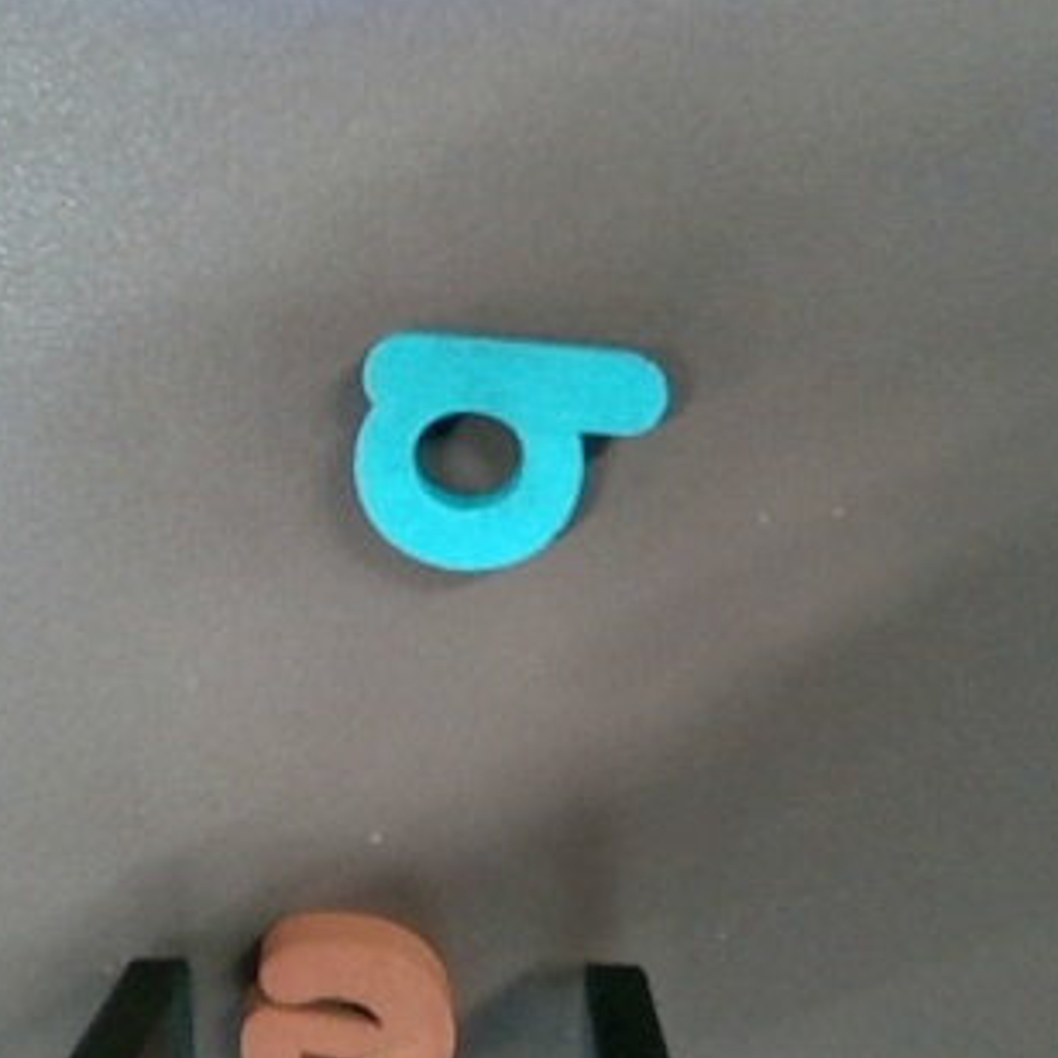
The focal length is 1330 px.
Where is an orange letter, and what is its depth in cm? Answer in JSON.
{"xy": [348, 1039], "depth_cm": 15.5}
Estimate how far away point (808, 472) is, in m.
0.15
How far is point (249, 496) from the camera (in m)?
0.15
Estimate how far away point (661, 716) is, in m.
0.16
